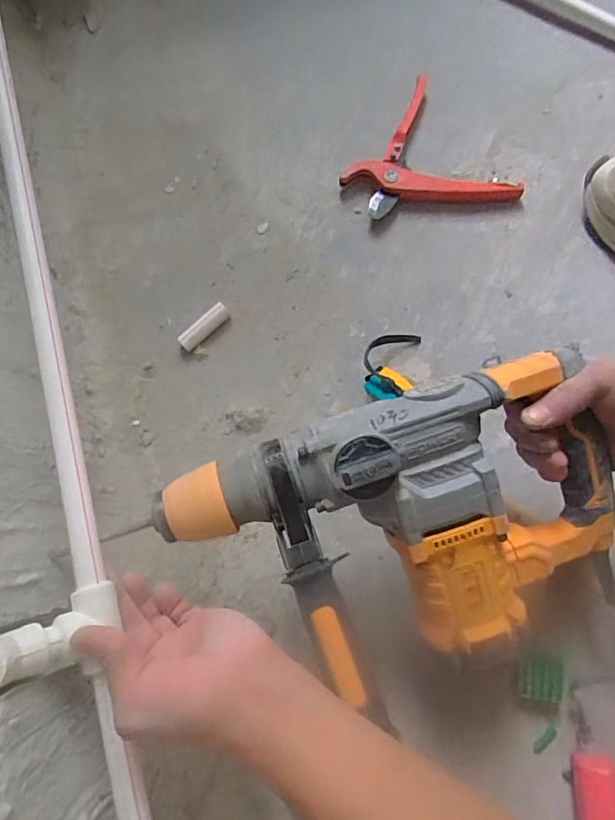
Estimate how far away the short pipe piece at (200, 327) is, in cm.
60.7
